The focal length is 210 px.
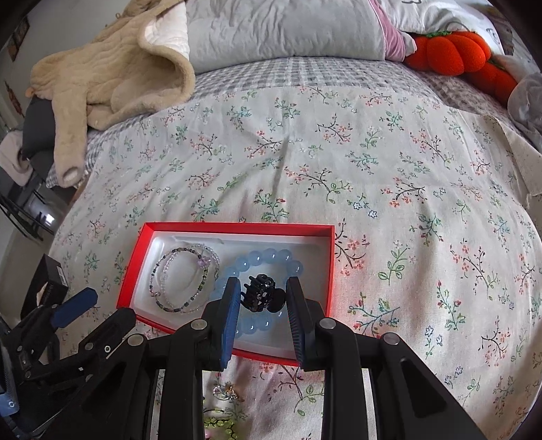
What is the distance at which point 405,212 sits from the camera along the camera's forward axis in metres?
0.193

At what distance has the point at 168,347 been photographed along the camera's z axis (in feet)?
0.210

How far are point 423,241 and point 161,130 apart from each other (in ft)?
1.596

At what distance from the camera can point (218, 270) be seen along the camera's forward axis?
165mm

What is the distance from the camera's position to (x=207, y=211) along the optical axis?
9.72 inches

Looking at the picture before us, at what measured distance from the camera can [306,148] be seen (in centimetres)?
29.2

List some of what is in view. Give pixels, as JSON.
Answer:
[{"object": "beige quilted fleece garment", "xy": [110, 75]}, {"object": "grey pillow", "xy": [281, 26]}, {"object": "orange pumpkin-shaped plush cushion", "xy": [455, 51]}]

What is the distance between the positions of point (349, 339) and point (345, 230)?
0.465 ft

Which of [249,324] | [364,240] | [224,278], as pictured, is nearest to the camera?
[249,324]

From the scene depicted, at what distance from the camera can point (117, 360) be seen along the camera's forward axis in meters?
0.048

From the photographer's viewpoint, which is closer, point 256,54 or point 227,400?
point 227,400

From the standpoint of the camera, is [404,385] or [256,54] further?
[256,54]

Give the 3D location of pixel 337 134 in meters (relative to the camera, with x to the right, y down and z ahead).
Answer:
(0.102, -0.132, 0.298)

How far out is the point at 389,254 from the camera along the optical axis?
17.5 centimetres

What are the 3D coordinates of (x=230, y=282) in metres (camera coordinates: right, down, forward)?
(-0.022, 0.034, 0.110)

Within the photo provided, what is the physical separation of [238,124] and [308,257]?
0.279 meters

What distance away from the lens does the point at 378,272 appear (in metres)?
0.169

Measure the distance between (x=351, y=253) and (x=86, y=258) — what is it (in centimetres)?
38.7
